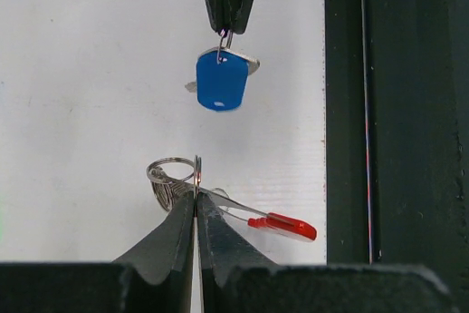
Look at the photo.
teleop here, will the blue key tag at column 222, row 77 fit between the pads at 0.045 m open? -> Yes
